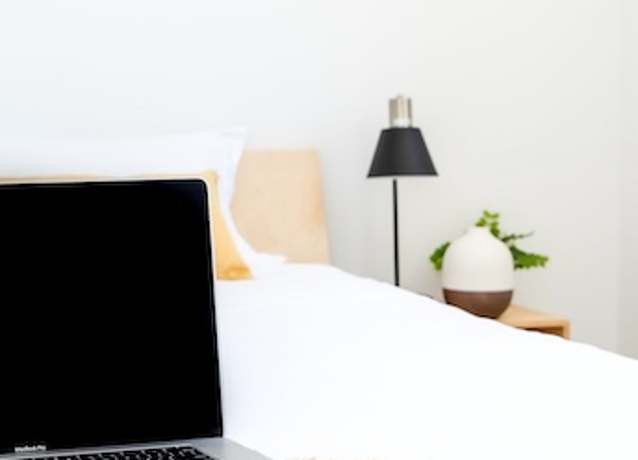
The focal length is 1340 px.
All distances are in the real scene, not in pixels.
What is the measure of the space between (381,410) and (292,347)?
419 mm

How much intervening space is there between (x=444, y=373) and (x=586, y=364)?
231mm

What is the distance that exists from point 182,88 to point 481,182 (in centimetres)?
89

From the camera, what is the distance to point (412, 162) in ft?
11.0

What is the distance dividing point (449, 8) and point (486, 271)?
76 centimetres

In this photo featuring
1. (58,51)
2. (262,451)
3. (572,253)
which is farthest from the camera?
(572,253)

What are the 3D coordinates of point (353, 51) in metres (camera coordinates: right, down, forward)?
(0.09, -0.48, 3.60)

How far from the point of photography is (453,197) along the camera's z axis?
375 cm

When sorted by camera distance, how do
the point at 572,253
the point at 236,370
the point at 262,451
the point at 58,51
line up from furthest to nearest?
the point at 572,253, the point at 58,51, the point at 236,370, the point at 262,451

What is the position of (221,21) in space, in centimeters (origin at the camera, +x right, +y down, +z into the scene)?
(-25, -54, 345)

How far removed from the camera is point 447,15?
12.1 ft

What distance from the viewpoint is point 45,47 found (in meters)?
3.30

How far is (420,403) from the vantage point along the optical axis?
5.68ft

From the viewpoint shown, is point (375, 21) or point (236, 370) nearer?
point (236, 370)

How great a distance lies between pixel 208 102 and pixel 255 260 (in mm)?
519

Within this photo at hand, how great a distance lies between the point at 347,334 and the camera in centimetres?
223

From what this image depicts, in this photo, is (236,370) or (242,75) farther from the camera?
(242,75)

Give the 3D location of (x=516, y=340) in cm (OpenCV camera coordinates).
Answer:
(32, 18, 223)

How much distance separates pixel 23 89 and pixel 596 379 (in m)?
1.86

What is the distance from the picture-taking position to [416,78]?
12.1 feet

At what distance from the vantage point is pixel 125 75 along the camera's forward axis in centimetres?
337

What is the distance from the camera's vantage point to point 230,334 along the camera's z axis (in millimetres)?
2195

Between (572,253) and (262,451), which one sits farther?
(572,253)
